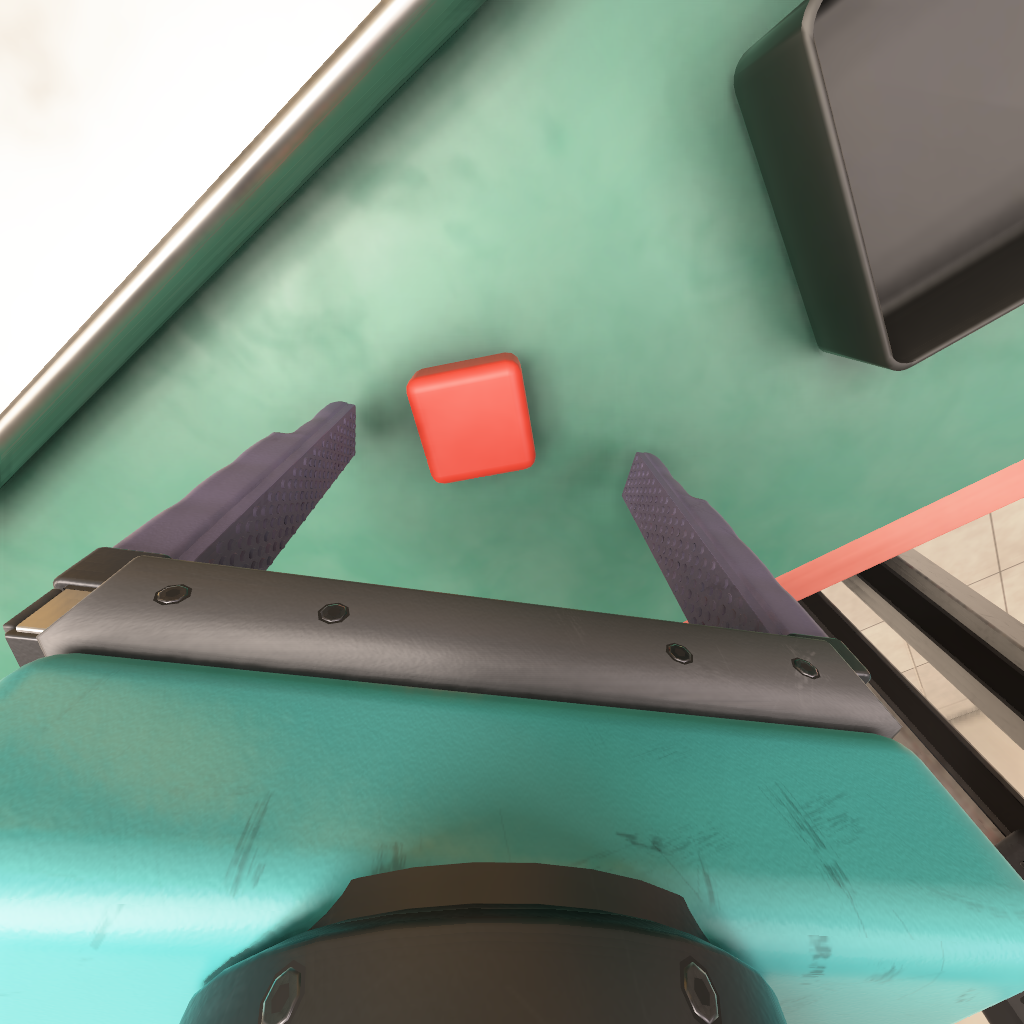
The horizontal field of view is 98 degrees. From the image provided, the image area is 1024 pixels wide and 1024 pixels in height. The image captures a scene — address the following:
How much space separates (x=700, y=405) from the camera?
0.217 meters

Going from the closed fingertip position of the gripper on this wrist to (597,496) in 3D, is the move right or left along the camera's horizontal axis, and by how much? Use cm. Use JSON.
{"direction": "right", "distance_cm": 5.4}

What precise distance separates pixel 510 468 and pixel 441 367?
5.3 centimetres

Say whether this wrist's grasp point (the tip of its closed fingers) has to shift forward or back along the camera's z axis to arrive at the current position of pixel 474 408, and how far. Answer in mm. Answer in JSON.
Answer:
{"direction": "back", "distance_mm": 20}

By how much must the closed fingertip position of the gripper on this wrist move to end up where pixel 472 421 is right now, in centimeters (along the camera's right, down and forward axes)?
(-1.0, -1.1, -1.7)

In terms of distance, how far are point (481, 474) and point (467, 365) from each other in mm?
48

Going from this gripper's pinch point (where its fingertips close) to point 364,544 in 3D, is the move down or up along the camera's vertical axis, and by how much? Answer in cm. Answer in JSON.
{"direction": "down", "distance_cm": 4.6}

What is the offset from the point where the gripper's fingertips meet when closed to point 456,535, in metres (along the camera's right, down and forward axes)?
(-0.024, 0.041, 0.044)

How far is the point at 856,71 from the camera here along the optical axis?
15.6cm

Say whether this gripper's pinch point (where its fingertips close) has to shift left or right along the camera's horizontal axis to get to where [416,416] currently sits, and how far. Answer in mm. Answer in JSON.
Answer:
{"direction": "left", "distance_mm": 34}

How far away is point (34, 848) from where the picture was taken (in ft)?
0.129

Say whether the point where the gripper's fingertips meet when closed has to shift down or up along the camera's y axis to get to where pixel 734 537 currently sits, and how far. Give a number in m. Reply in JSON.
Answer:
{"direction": "down", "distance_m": 0.036}

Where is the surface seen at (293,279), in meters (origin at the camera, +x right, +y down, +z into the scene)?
(-0.092, -0.098, 0.186)

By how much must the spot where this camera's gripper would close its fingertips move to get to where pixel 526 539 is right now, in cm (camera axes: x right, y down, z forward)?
(1.5, 4.3, 4.6)

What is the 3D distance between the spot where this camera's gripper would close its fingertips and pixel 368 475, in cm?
7.3

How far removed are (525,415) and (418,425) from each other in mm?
47

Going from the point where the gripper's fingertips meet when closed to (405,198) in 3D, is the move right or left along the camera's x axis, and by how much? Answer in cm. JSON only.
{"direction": "left", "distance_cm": 3.5}

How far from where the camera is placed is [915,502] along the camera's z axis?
24.7cm

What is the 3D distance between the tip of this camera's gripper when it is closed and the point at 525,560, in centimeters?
7.9

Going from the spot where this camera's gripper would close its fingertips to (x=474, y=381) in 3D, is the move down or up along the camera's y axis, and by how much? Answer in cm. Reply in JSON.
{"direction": "up", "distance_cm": 2.6}
